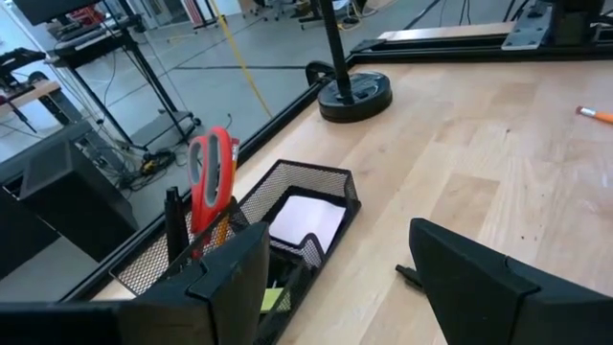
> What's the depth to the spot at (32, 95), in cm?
213 cm.
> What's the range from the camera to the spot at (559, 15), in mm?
447 mm.
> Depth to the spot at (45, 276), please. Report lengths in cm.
195 cm.
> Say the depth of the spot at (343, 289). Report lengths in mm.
283 mm.
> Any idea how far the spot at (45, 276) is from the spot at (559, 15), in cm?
267 cm.
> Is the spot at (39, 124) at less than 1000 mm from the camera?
No.
